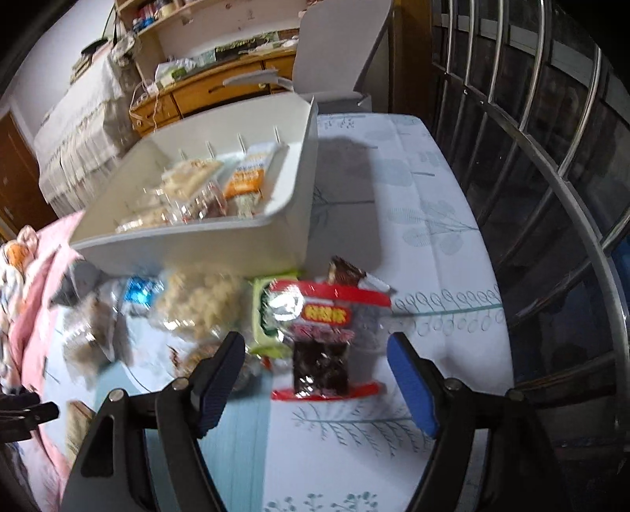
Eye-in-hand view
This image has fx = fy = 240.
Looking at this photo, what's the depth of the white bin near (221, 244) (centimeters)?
16.8 cm.
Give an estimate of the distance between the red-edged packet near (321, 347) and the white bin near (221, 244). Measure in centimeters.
10.4 cm.
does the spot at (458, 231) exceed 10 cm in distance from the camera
Yes.
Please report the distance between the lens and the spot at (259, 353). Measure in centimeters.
18.0 cm.
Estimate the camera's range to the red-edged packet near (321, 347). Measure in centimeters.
16.1 cm.
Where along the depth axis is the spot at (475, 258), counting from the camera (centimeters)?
21.0 cm.
